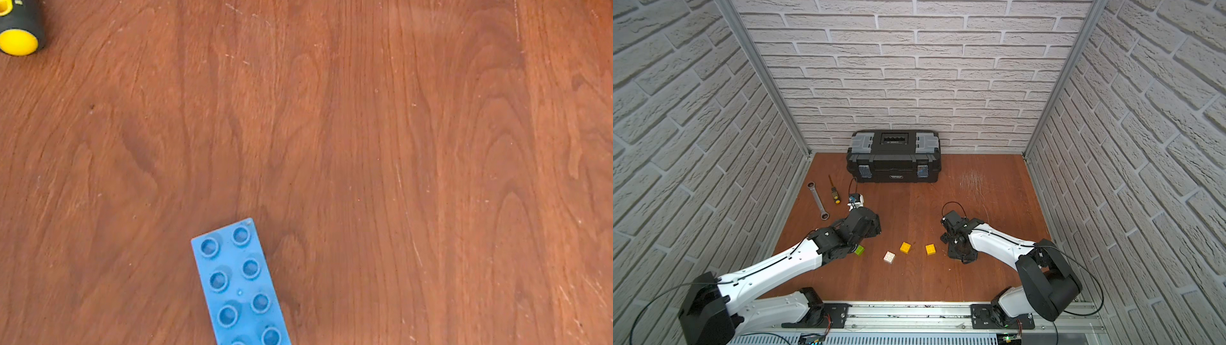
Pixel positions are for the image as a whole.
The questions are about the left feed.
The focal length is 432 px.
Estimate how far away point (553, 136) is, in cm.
28.1
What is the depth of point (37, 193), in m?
0.23
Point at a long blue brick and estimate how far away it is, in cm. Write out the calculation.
Pixel: (241, 296)
Edges: (207, 309), (273, 287)
Apparent span = sqrt((273 - 207)^2 + (309 - 287)^2) = 70 px
Physical span ≈ 3.1 cm
Distance = focal length * physical span / apparent span = 432 * 3.1 / 70 = 19.1 cm
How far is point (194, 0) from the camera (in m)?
0.28
